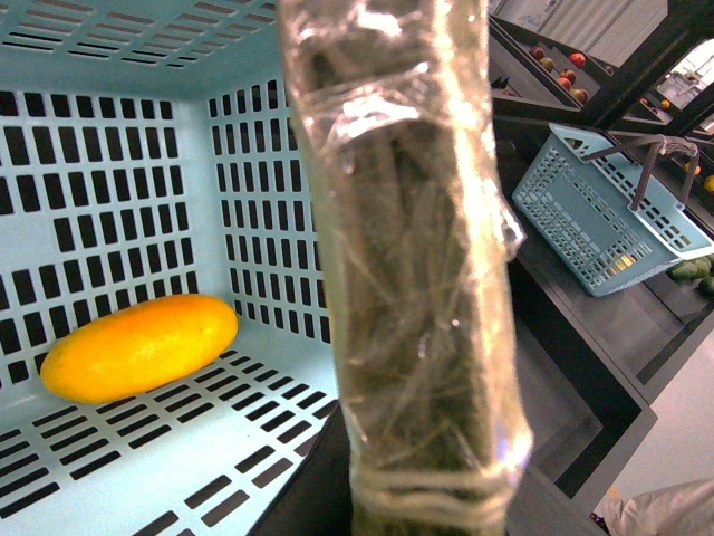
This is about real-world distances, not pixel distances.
Judging from the image, how far is the spot at pixel 147,18 from the spot at pixel 163,286?
=> 18.5 centimeters
Distance of the spot at pixel 163,286 from the lens?
=> 32.7 centimeters
Kindly provide the distance between the spot at pixel 156,19 and the spot at pixel 297,400.
=> 21.5 centimeters
Estimate how far from the lens the spot at pixel 156,19 is.
=> 20.2 centimeters
Not the pixel distance, the real one: how far is the spot at pixel 142,338 from the spot at pixel 109,139?
=> 12.9 centimeters
Report the depth value at the spot at pixel 142,338.
=> 27.7 centimeters
